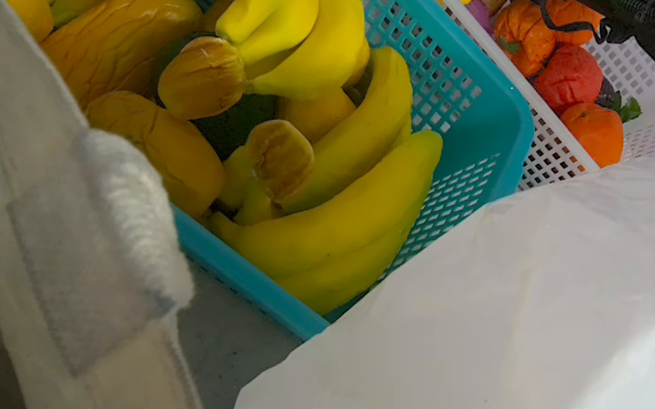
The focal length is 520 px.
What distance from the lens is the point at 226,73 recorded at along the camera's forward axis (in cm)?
30.3

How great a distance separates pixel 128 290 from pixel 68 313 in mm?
18

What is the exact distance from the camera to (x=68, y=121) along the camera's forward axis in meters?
0.12

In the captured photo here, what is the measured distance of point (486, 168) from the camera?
39.7 centimetres

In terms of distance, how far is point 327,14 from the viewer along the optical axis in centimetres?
33.7

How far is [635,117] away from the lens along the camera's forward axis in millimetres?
586

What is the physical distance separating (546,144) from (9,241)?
38.9 cm

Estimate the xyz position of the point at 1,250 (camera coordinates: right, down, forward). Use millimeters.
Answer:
(-72, 11, 142)

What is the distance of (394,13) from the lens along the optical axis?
421 mm

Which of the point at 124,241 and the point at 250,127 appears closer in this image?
the point at 124,241

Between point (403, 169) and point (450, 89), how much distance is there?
130 mm

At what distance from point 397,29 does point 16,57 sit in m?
0.34

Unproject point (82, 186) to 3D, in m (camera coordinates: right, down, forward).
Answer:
(-0.045, -0.002, 0.118)

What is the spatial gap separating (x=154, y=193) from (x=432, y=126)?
0.36 meters

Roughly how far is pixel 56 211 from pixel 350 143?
0.765ft

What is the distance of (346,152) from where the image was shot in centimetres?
34.0

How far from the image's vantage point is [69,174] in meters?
0.12

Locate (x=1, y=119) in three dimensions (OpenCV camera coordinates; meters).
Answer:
(-0.065, -0.015, 0.133)

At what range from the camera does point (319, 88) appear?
1.062ft
